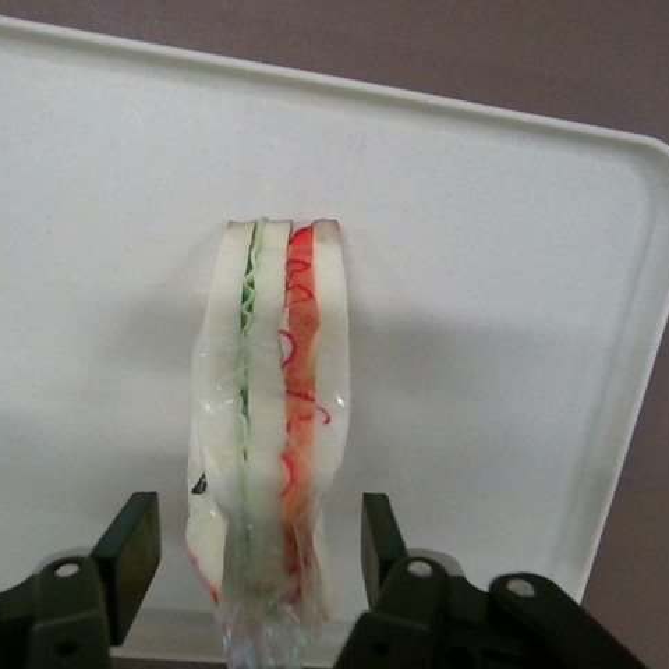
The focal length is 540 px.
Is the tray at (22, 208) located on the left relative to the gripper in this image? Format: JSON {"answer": true}
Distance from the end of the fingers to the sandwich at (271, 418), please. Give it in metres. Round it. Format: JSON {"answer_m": 0.03}
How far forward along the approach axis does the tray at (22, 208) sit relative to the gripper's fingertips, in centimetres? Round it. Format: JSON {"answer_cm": 7}
